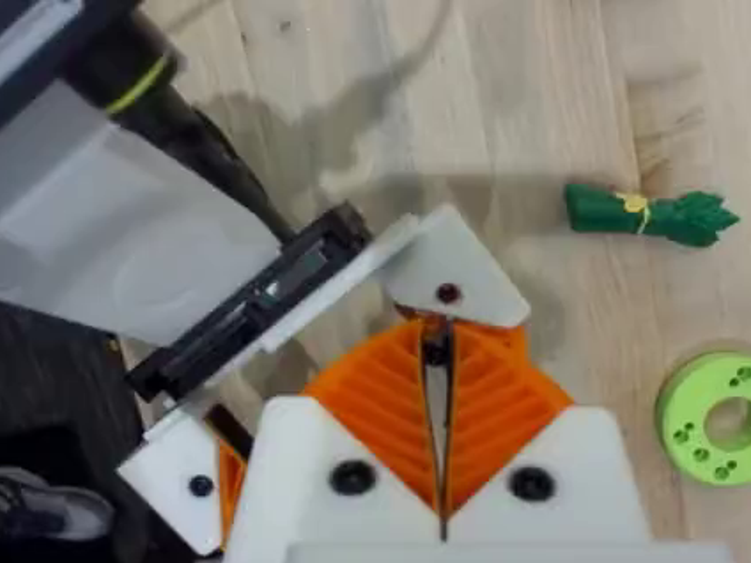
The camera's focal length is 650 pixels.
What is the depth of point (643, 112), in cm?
40.7
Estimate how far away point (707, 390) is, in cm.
41.6
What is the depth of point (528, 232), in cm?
42.1
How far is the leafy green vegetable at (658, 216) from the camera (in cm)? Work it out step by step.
True span ~ 10.0 cm
Edges: (568, 211), (738, 221)
Span in the image = sqrt((738 - 568)**2 + (221 - 211)**2) = 170 px
Distance from the camera = focal length * true span / span in the image = 650 * 10.0 / 170 = 38.2 cm
